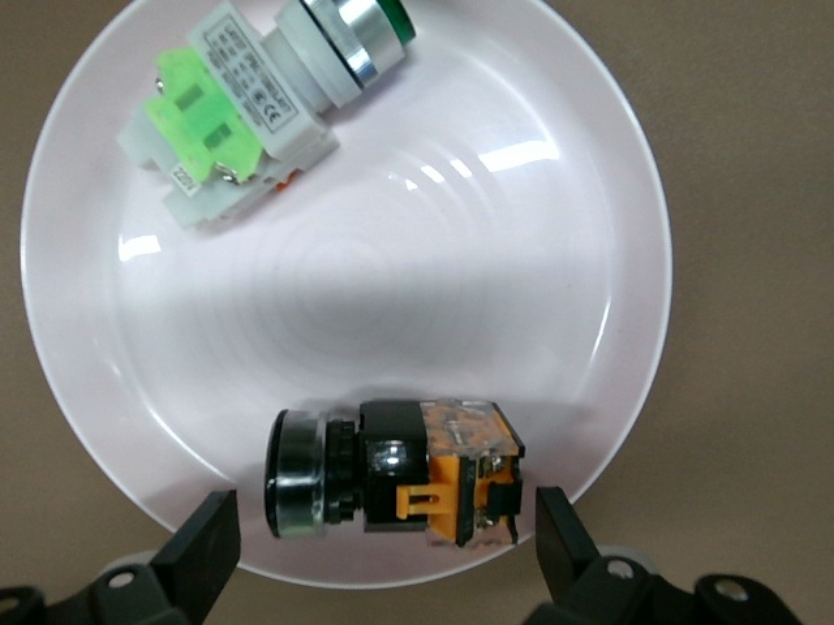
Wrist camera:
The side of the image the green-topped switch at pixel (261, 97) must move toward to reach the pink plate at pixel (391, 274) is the right.
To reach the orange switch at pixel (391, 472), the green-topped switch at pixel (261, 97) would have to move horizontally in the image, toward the right.
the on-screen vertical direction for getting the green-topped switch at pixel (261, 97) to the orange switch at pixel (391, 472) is down
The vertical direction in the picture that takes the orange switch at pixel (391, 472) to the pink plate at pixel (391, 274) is up.
